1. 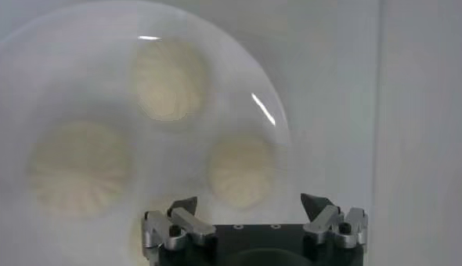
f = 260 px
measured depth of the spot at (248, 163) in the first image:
307 mm
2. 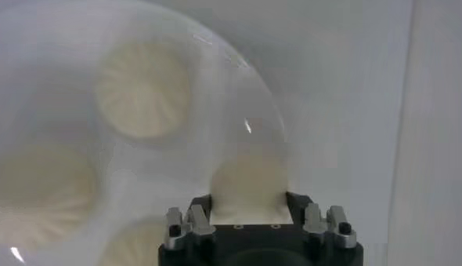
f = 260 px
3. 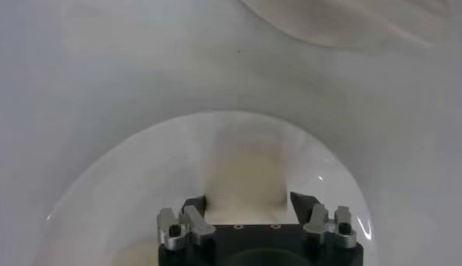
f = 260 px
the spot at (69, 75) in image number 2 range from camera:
220 mm
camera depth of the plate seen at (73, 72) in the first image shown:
238 mm
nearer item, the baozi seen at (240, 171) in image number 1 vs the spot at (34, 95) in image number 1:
The spot at (34, 95) in image number 1
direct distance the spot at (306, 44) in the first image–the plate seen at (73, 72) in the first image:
291 mm
